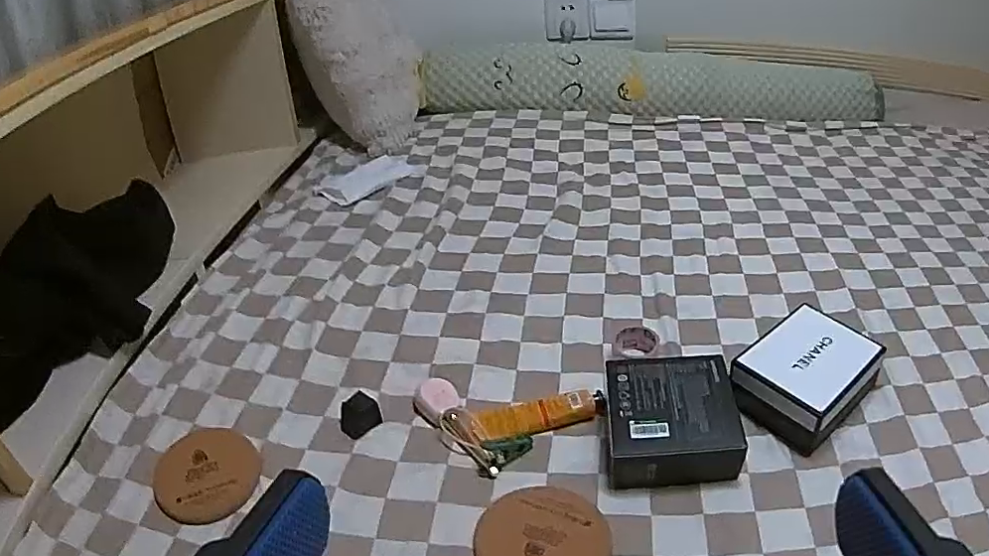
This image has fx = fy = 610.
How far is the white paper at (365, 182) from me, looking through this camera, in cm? 81.7 centimetres
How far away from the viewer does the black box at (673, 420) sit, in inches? 17.7 inches
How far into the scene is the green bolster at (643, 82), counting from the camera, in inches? 41.3 inches
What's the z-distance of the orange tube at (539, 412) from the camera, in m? 0.500 metres
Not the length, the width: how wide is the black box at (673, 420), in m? 0.103 metres
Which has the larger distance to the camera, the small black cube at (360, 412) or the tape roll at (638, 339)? the tape roll
